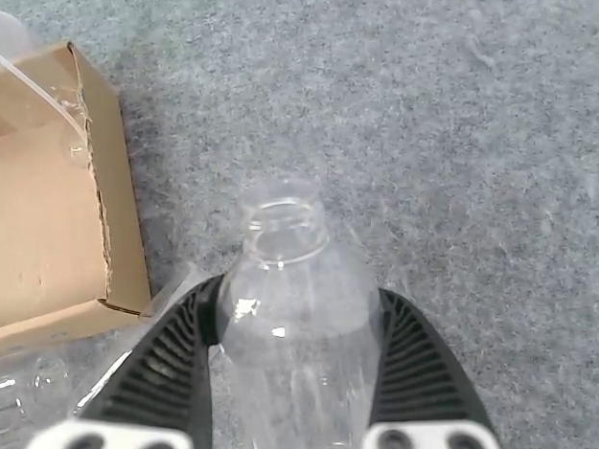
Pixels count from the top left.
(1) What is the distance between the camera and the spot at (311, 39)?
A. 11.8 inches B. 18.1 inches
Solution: A
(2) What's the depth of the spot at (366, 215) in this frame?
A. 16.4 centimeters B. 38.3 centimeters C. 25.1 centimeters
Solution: C
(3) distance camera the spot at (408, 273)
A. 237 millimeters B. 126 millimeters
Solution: A
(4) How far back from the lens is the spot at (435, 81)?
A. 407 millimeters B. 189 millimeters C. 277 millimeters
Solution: C
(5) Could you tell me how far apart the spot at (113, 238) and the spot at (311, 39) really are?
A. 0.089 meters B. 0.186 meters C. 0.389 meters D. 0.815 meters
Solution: B
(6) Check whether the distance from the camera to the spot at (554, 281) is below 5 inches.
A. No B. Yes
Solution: A
